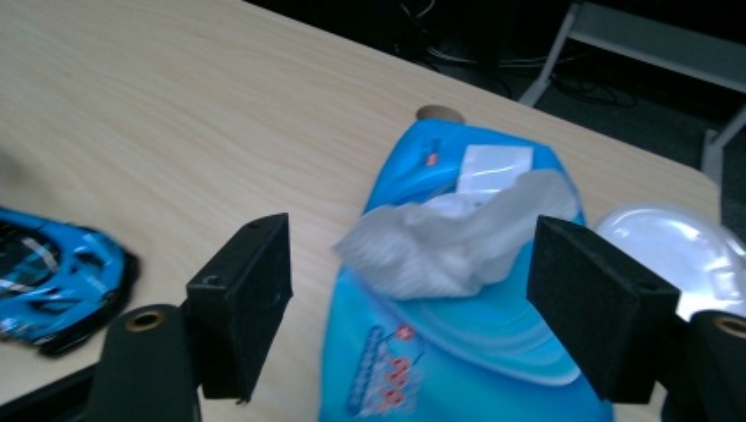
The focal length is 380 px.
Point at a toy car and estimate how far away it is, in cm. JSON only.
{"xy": [69, 271], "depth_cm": 20.8}
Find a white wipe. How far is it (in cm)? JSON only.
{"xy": [423, 254], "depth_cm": 18.1}
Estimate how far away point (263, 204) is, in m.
0.281
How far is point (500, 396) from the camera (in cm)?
15.2
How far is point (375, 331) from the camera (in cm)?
16.5
